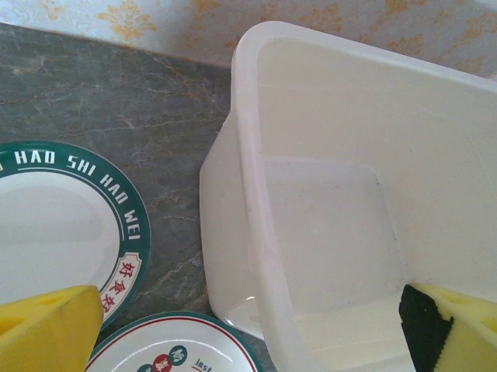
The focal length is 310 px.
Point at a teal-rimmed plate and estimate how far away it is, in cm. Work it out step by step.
Location: (182, 341)
Endpoints: (103, 341), (243, 341)
Size in the image = 243 - 103 = 140 px
Real size ≈ 12.1 cm
Depth = focal length · real size / size in the image = 310 · 12.1 / 140 = 26.8 cm
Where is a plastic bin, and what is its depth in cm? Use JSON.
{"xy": [349, 172], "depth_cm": 43.0}
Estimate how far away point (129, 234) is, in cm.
28.3
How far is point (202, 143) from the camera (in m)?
0.357
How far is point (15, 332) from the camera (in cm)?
6.6
